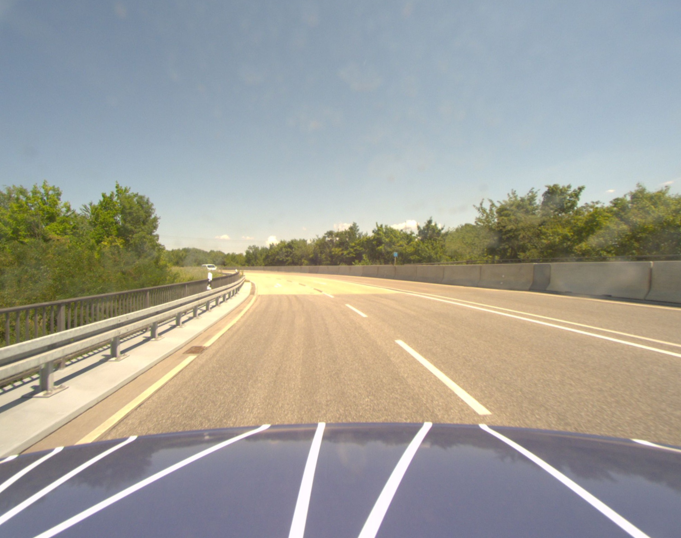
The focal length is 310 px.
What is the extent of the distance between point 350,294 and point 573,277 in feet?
31.1

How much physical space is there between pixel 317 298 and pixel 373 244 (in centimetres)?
3577

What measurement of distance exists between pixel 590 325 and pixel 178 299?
1052 cm

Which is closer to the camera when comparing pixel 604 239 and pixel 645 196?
pixel 645 196

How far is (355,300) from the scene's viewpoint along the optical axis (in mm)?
14218

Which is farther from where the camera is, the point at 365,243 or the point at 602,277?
the point at 365,243

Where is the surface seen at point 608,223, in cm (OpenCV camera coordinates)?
(1407, -240, 1754)

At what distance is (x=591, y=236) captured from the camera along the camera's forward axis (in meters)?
18.6

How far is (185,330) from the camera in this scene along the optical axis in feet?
25.7

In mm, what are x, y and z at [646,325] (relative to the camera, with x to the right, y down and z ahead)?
(6759, 1259, 7438)

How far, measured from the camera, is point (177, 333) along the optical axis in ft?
24.0

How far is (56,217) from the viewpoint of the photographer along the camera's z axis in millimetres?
34230

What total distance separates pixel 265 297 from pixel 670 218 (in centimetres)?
1974

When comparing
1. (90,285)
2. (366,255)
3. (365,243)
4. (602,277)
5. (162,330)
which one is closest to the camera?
(162,330)

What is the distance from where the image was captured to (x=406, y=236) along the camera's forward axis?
4765cm

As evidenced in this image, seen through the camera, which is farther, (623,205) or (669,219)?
(623,205)

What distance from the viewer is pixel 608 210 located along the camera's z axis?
19.1m

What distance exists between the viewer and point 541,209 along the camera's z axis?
26.2 meters

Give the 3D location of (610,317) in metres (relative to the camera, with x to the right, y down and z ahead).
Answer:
(6.89, 1.25, 8.55)

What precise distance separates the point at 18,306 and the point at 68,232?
51.9 feet

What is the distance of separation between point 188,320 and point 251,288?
12.8 meters

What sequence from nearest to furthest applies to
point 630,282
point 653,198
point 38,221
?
point 630,282
point 653,198
point 38,221

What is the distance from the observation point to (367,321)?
359 inches
